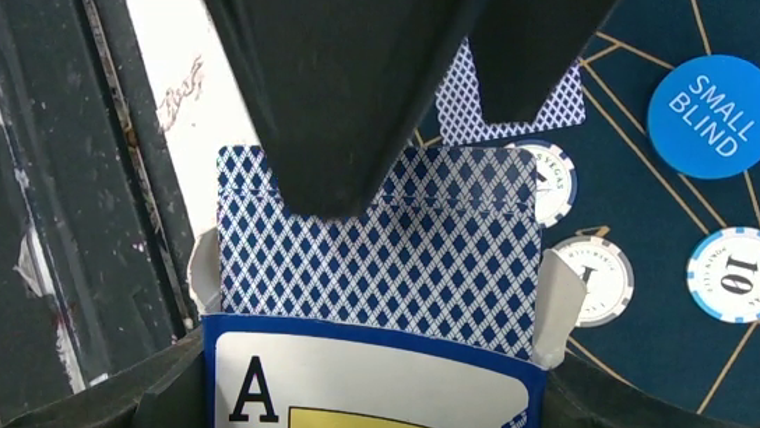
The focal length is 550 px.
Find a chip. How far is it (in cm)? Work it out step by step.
Pixel: (742, 274)
Endpoints: (741, 227), (741, 322)
Apparent size = 322 - 227 = 95 px
Real size ≈ 4.0 cm
Distance from the camera = focal length * real size / apparent size = 550 * 4.0 / 95 = 23.2 cm
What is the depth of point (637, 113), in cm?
23.2
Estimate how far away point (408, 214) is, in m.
0.098
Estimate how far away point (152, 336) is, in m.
0.293
